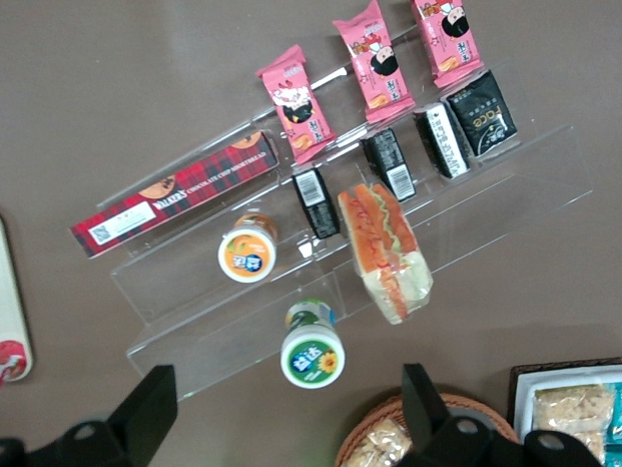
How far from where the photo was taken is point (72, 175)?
0.52m

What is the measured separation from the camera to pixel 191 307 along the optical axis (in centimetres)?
55.6

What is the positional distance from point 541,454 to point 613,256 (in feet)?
2.06

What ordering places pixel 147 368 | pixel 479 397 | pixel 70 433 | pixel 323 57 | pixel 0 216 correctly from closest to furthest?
pixel 70 433, pixel 147 368, pixel 323 57, pixel 0 216, pixel 479 397

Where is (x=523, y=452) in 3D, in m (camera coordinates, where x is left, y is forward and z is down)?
(-0.051, 0.091, 0.053)

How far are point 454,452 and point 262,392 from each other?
56.6 cm

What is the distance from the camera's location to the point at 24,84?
1.617 ft

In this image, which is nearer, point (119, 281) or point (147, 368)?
point (147, 368)

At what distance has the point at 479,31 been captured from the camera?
489 millimetres

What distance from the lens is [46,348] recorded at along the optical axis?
0.58 metres

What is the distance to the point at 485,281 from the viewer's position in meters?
0.57

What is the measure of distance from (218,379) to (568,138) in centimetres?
55.1

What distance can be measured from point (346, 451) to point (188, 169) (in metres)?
0.46

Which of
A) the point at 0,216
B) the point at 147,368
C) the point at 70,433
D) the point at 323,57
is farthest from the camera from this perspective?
the point at 0,216

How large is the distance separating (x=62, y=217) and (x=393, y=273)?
0.47 meters

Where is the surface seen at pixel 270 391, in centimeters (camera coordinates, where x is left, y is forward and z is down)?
(6.3, 60.3, 24.7)

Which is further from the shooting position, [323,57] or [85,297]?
[85,297]

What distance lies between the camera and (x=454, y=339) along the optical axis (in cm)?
59.0

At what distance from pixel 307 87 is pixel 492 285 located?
0.39 m

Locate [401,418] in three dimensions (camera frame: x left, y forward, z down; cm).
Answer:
(-13.1, 55.4, 26.8)

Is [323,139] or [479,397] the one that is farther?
[479,397]

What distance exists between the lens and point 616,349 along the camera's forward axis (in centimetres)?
60.1

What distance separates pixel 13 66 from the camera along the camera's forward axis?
1.600ft
